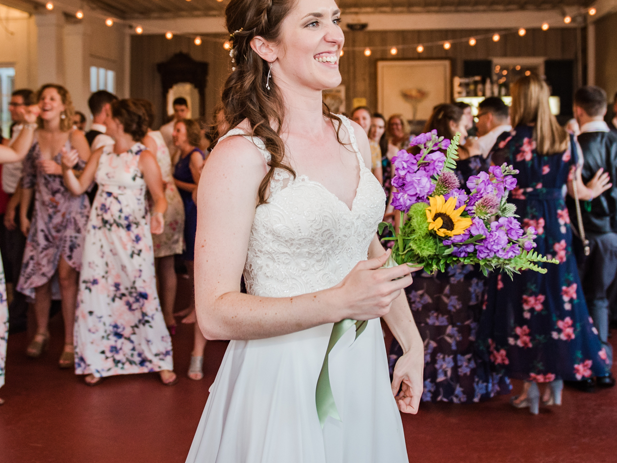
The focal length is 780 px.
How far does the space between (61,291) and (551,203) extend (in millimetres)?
3047

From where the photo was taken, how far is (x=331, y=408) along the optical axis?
58.4 inches

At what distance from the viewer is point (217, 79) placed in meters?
13.1

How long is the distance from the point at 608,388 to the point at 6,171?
177 inches

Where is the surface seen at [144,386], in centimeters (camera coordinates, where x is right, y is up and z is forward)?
(-95, -89, 453)

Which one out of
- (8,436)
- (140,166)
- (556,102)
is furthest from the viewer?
(556,102)

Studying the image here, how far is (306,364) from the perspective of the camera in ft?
4.93

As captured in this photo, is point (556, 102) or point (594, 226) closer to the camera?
point (594, 226)

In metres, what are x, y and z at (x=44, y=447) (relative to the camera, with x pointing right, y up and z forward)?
(-1.20, -0.98, 3.56)

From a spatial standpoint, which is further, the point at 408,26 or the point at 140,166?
the point at 408,26

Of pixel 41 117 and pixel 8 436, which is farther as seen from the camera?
pixel 41 117

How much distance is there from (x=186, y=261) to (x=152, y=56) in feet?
26.1

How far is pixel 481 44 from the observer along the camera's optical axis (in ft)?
41.9

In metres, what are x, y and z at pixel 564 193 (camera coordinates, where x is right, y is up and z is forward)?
(1.31, 0.20, 4.06)

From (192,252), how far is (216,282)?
15.1 ft

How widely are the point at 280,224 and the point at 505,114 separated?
3.62 metres

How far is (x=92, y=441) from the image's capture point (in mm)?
3634

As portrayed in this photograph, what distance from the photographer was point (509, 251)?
154 cm

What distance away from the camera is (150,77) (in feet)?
43.6

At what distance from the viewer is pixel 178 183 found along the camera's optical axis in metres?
6.26

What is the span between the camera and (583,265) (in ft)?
16.1

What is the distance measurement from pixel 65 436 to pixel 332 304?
2792 millimetres

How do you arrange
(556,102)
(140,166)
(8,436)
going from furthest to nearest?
(556,102), (140,166), (8,436)
